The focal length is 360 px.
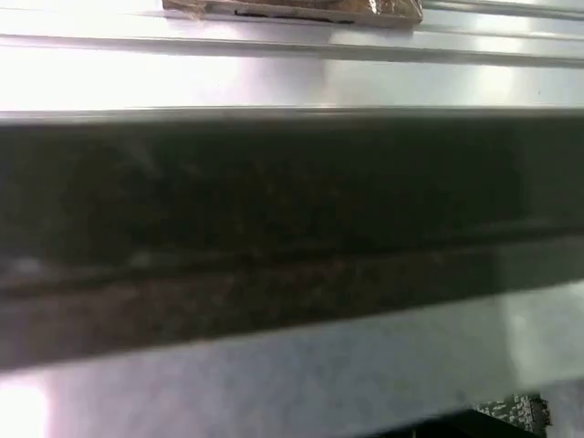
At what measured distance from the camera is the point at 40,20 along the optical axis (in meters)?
0.182

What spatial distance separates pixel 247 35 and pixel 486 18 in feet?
0.560

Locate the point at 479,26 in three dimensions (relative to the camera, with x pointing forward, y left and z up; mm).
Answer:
(247, -131, 135)

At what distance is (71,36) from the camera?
0.606 feet

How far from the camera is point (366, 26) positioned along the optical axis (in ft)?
0.743

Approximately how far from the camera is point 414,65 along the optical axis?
0.234 meters

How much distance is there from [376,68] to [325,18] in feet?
0.143

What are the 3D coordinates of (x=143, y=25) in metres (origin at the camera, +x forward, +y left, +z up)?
(0.194, 0.079, 0.107)

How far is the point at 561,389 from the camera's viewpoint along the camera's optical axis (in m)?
0.218

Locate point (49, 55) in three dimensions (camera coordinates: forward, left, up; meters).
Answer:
(0.181, 0.122, 0.085)

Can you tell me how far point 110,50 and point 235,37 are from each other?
67 millimetres

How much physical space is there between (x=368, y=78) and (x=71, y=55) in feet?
0.544

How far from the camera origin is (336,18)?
0.719ft

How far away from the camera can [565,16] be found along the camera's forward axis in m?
0.268

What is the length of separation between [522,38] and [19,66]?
314mm

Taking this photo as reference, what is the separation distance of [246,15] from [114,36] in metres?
0.074

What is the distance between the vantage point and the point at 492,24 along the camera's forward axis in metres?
0.251

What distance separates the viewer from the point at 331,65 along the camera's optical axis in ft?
0.721
